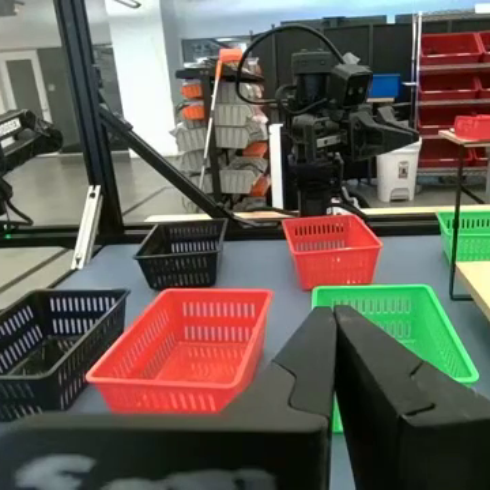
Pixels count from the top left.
Operator: Should the camera pan right to bring the black basket near 18,355 to the centre of the shot?
Robot: no
Operator: Which way should the gripper drift, right or left, to bump into the green basket near 402,306?
Robot: right
Operator: Say someone nudges the green basket near 402,306 straight away from the middle of the picture. Would it slide right or left?
Robot: right
